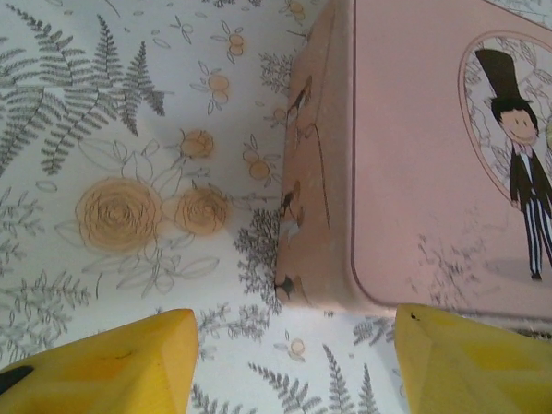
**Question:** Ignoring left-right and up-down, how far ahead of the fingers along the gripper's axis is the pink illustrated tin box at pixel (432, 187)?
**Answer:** Moving straight along its axis, the tool tip reaches the level of the pink illustrated tin box at pixel (432, 187) after 66 millimetres.

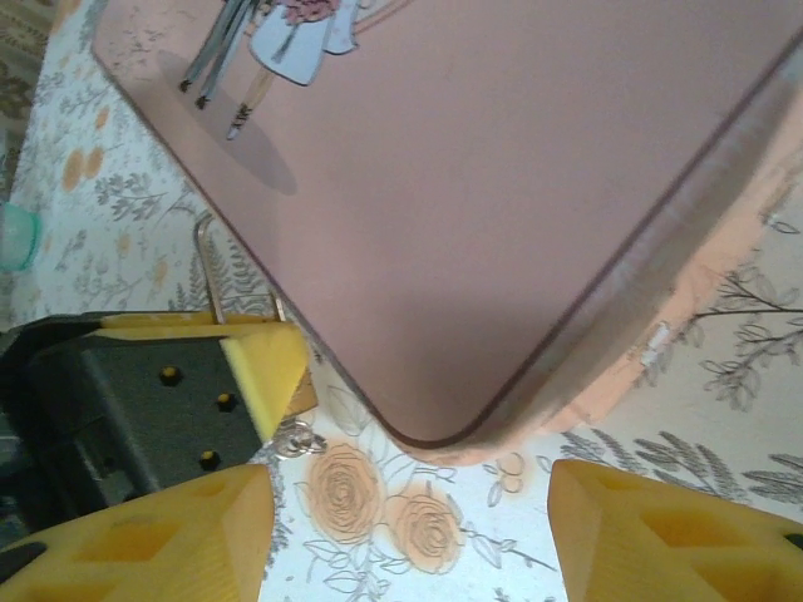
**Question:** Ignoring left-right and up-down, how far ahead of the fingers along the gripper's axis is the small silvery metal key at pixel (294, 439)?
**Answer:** Moving straight along its axis, the tool tip reaches the level of the small silvery metal key at pixel (294, 439) after 104 millimetres.

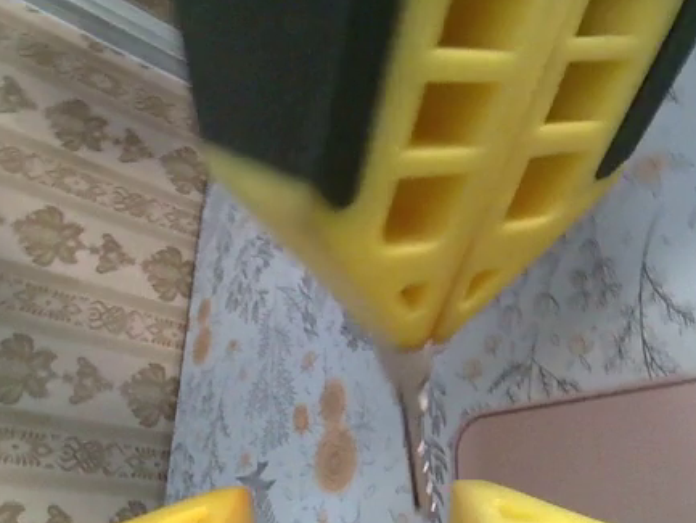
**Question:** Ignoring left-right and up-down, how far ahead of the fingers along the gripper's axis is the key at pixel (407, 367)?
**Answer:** Moving straight along its axis, the tool tip reaches the level of the key at pixel (407, 367) after 11 millimetres.

